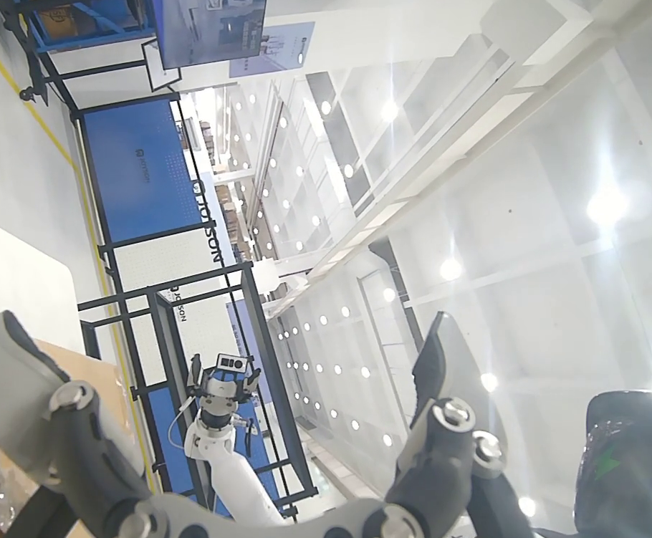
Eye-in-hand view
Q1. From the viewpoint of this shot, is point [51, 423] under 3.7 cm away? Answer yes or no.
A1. No

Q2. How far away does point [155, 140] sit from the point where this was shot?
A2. About 325.5 cm from the camera.

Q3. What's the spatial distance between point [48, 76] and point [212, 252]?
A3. They're about 191.1 cm apart.

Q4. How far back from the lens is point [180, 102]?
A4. It's about 346.0 cm away.

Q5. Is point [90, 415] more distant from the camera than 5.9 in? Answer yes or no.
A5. No

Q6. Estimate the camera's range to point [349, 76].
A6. It's roughly 519.5 cm from the lens.

